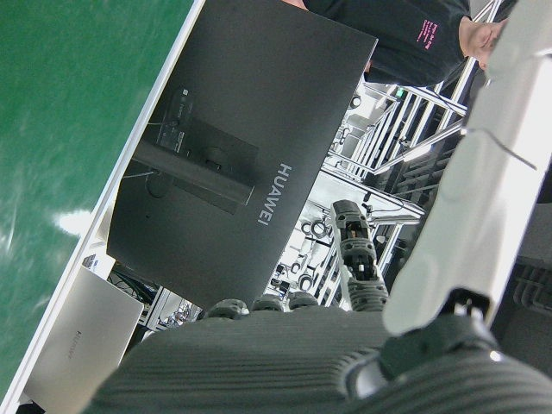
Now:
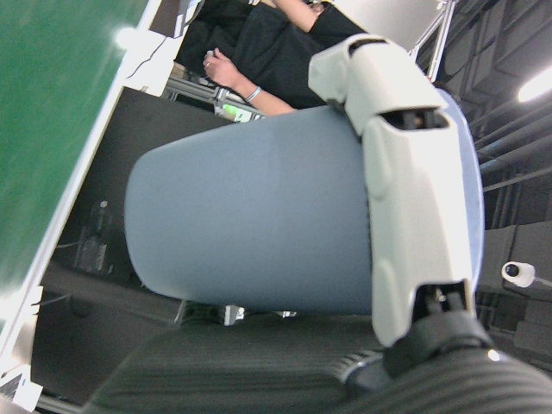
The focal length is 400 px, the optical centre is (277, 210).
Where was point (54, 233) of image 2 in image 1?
[178, 48]
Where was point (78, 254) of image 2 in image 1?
[159, 137]
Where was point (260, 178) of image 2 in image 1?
out of view
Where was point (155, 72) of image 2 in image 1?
out of view
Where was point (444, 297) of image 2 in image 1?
on the gripper
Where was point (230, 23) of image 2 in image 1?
out of view
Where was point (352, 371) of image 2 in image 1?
on the gripper
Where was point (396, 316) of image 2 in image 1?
on the gripper
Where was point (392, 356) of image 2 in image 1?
on the gripper
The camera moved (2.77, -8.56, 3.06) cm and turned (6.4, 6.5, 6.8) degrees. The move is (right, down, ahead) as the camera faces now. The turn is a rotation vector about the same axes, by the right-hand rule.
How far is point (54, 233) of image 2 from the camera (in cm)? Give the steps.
Match in image 1: (178, 48)
Lens distortion: small
With the camera's turn undone = (178, 48) rotated by (-6.4, -6.5, -6.8) degrees = (117, 108)
Parallax in y = 108 − 233 = -125 px
Pixels from centre = 108 − 210 = -102 px
Depth = (focal length × move down − pixels from centre × move ahead) / parallax = (400 × (-8.56) − (-102) × 3.06) / (-125) = (-3424 − (-312.12)) / (-125) = -3111.88 / (-125) = 24.9 cm
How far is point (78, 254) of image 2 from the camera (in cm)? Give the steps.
Match in image 1: (159, 137)
Lens distortion: small
With the camera's turn undone = (159, 137) rotated by (-6.4, -6.5, -6.8) degrees = (104, 198)
Parallax in y = 198 − 254 = -56 px
Pixels from centre = 198 − 210 = -12 px
Depth = (focal length × move down − pixels from centre × move ahead) / parallax = (400 × (-8.56) − (-12) × 3.06) / (-56) = (-3424 − (-36.72)) / (-56) = -3387.28 / (-56) = 60.5 cm
